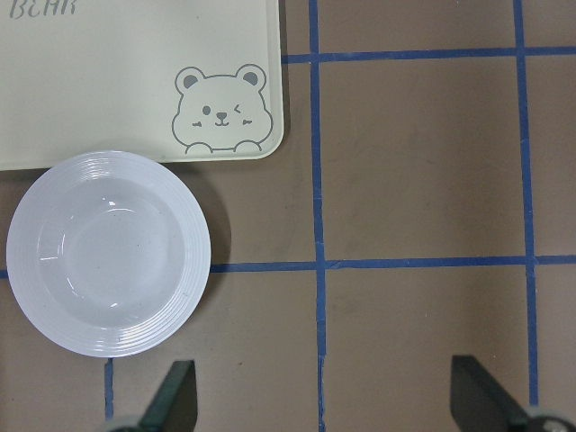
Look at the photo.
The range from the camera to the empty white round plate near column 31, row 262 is 45 cm.
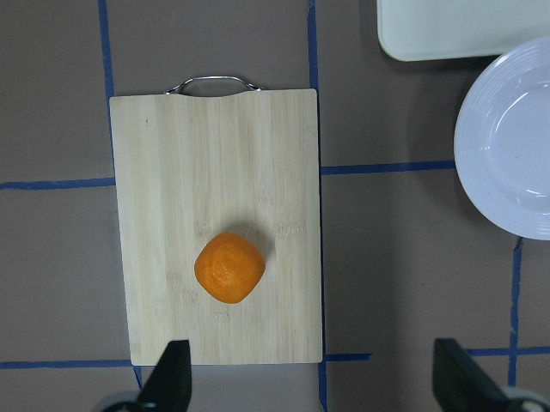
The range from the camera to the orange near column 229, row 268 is 42 cm.
